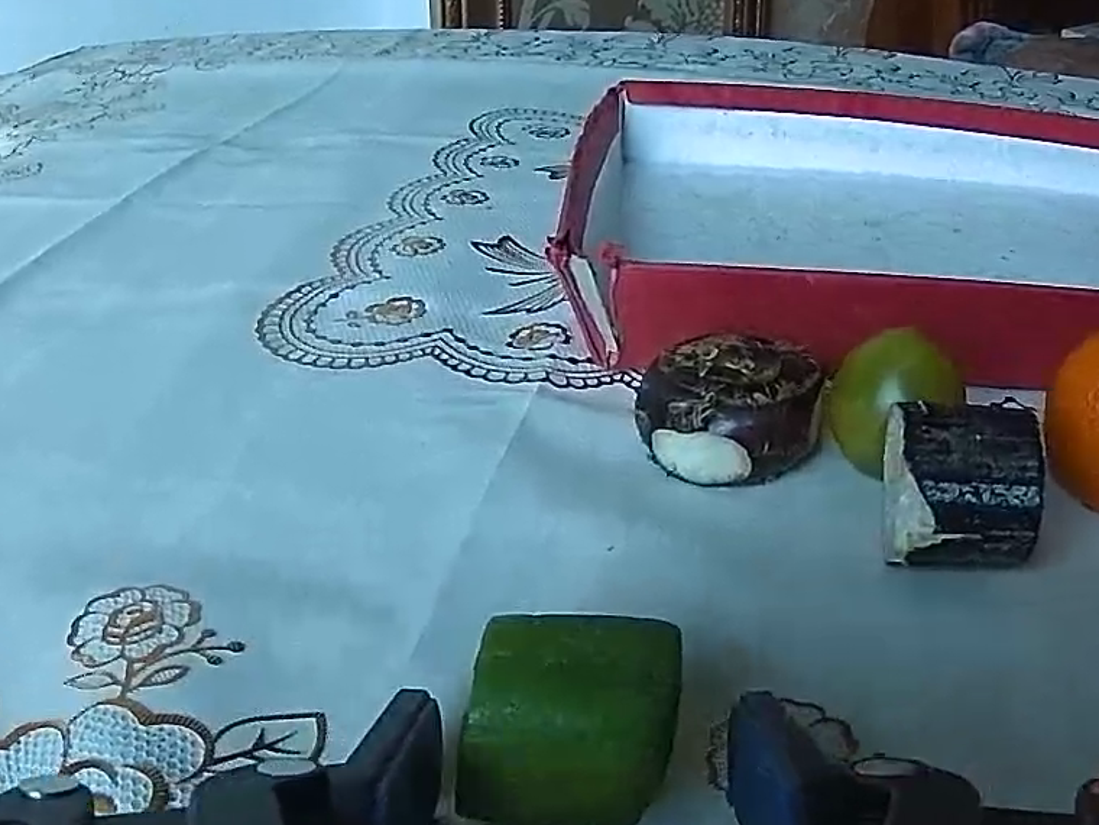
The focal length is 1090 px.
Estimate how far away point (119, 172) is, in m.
0.443
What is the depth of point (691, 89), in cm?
42.0
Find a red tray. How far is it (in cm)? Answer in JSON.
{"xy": [809, 214], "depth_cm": 38.9}
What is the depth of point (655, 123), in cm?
42.5
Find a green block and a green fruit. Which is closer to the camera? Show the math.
Green block: at (567, 737), depth ≈ 14.6 cm
Green fruit: at (897, 365), depth ≈ 23.4 cm
Comparison: 14.6 < 23.4
Closer to the camera: green block
